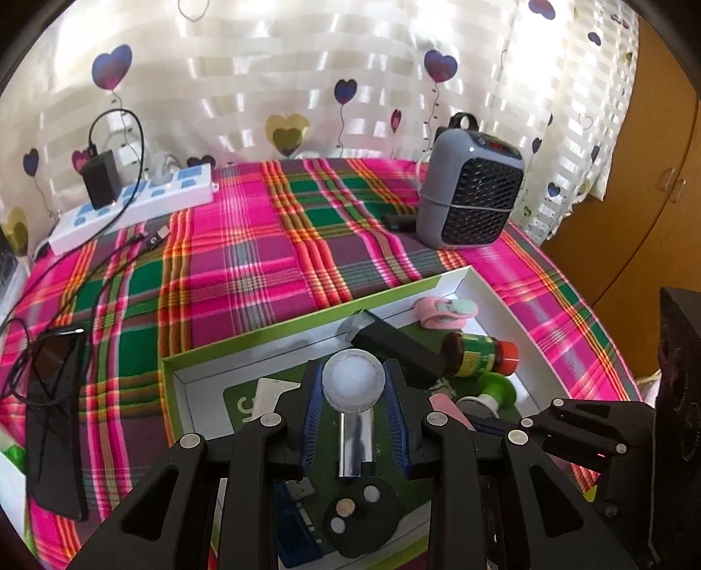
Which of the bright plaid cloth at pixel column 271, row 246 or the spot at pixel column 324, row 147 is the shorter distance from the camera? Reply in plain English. Should be the bright plaid cloth at pixel column 271, row 246.
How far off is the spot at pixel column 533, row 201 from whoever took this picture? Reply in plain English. The camera is 692 mm from the spot at pixel column 533, row 201.
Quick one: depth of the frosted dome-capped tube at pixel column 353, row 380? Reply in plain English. 108 mm, roughly.
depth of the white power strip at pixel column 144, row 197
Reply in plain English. Approximately 237 mm.
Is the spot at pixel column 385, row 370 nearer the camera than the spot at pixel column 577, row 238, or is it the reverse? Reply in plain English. The spot at pixel column 385, row 370 is nearer the lens.
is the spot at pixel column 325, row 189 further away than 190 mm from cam Yes
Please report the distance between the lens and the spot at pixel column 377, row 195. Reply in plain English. Roughly 343 mm from the viewpoint.
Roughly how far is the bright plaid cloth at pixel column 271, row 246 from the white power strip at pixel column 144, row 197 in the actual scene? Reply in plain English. They're about 186 mm apart.
